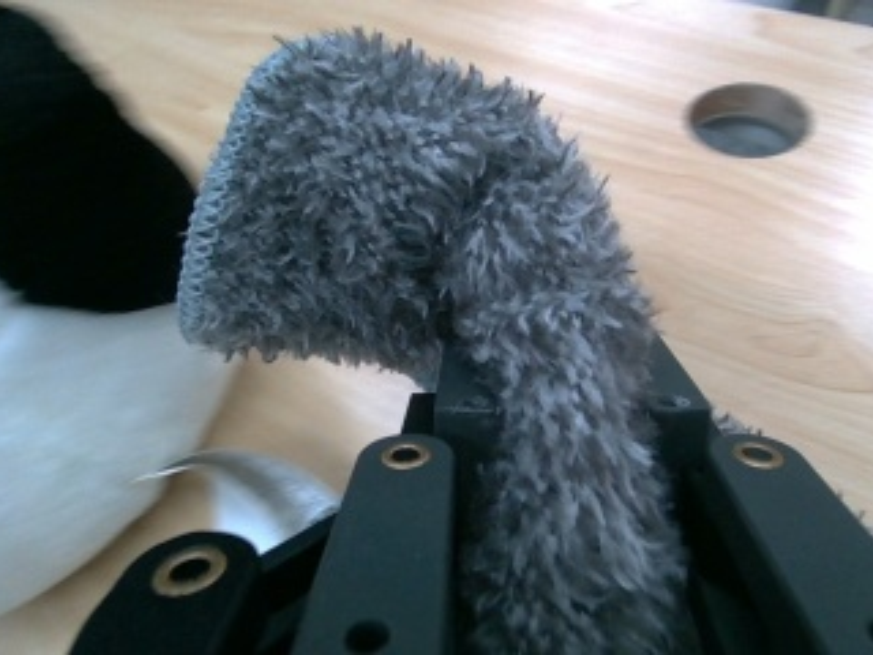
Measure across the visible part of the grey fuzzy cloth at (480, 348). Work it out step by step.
True size ≈ 9.4 cm
Edge pixels: (245, 91), (683, 570)
Size in the image = √((683 − 245)² + (570 − 91)²) = 649 px
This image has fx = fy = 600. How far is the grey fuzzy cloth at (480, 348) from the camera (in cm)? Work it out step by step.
Depth = focal length × true size ÷ size in the image = 600 × 9.4 ÷ 649 = 8.7 cm
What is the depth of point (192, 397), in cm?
17.0
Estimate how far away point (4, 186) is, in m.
0.116
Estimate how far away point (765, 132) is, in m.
0.253
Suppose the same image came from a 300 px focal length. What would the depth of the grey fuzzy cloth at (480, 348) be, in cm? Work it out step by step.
Depth = focal length × true size ÷ size in the image = 300 × 9.4 ÷ 649 = 4.3 cm
